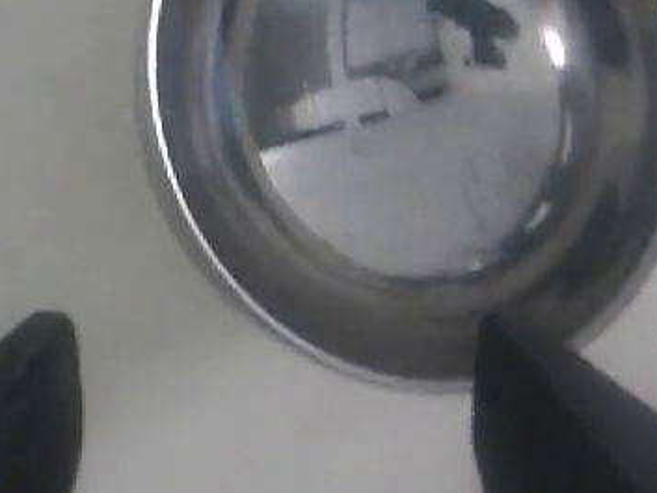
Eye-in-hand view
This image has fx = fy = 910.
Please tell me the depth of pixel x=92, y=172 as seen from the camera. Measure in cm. I'd say 25.0 centimetres.
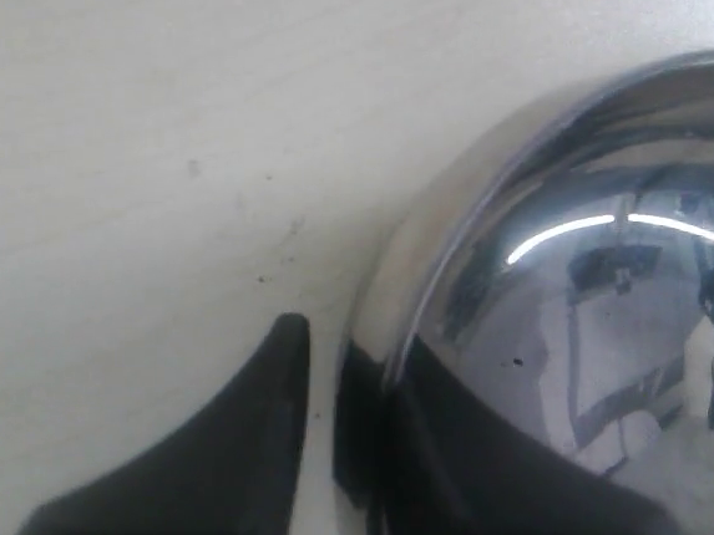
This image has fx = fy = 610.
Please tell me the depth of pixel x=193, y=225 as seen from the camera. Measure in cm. I'd say 13.7 centimetres.
